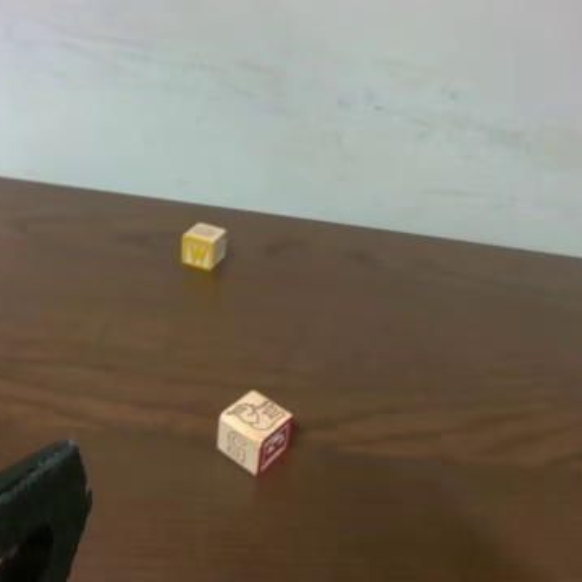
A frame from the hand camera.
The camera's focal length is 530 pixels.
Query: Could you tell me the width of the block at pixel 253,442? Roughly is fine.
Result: 4 centimetres.
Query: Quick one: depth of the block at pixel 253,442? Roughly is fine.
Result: 28 centimetres.
